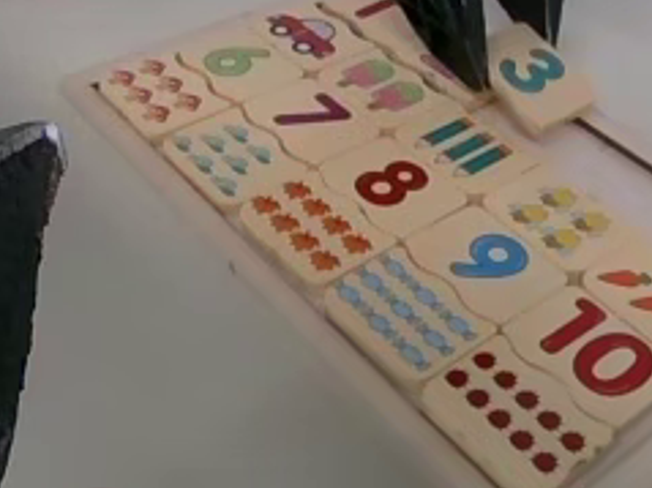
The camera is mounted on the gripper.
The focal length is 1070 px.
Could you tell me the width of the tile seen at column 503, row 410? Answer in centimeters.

3.5 centimeters.

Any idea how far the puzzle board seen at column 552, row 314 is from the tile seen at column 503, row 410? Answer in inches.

1.3 inches.

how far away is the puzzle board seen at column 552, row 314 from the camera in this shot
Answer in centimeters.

26.0 centimeters.

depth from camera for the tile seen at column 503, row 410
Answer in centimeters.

23.5 centimeters.

